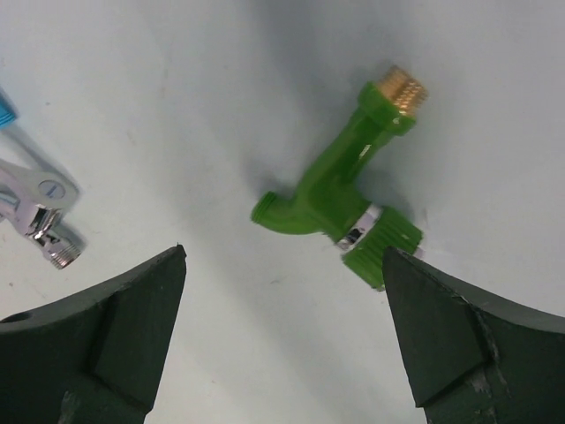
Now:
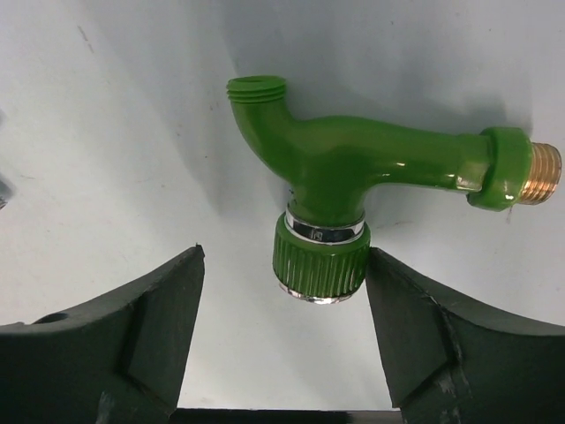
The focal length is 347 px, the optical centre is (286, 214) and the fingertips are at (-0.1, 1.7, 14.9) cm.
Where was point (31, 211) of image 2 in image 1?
[97, 258]
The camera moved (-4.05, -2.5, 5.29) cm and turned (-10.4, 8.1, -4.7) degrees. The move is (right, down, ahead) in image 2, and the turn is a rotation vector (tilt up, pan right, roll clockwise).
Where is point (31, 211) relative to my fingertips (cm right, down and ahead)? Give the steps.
Match in image 1: (97, 258)
Lens distortion: small
Without the rotation = (97, 258) rotated by (10.4, -8.1, 4.7) degrees = (28, 177)
Parallax in y = 177 − 211 = -34 px
Pixels from centre = 177 − 214 = -37 px
Depth = (focal length × move down − pixels from centre × move ahead) / parallax = (347 × (-2.5) − (-37) × 5.29) / (-34) = (-867.5 − (-195.73)) / (-34) = -671.77 / (-34) = 19.8 cm
Right of the camera ≈ -14.8 cm
Down from the camera ≈ -0.1 cm
From the fingertips = (right, down, depth) − fingertips = (-14.8, -0.1, 19.8) − (-0.1, 1.7, 14.9) = (-14.7, -1.8, 4.9) cm
Between the fingers? no
